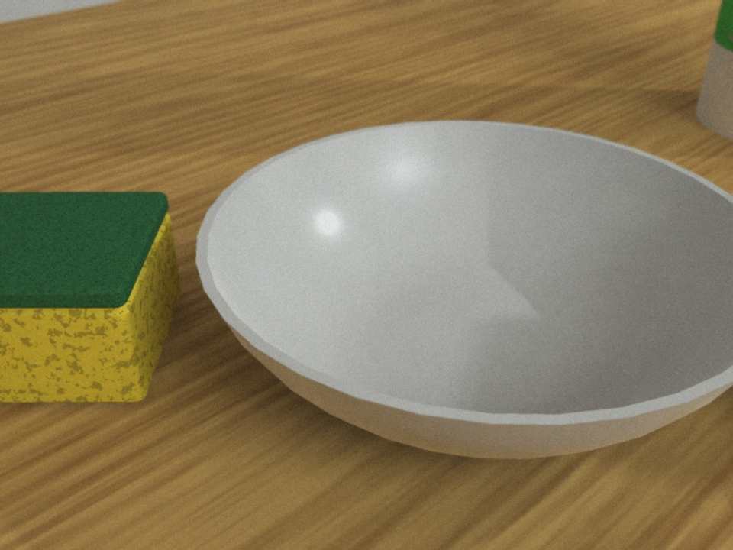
In this photo, does point x=130, y=178 lie less than 90 cm from the point the shot was taken from?
Yes.
Depth estimate for the bowl seen at x=479, y=284, please. Round it. Tell me briefly.
The bowl seen at x=479, y=284 lies at roughly 27 cm from the camera.
Depth comparison between point x=304, y=38 and point x=340, y=346: which is farther? Tell me briefly.
Between point x=340, y=346 and point x=304, y=38, the one that lies farther from the camera is point x=304, y=38.
What's the camera's distance to point x=450, y=114? Round it. Tell me briefly.
The distance between the lens and point x=450, y=114 is 42 cm.
I want the depth gap: how far behind point x=450, y=124 is point x=230, y=173? Round it. Tell me briefly.
The depth gap between point x=450, y=124 and the farther point x=230, y=173 is 7 cm.
does the camera sit more than 19 cm from point x=352, y=273
Yes.
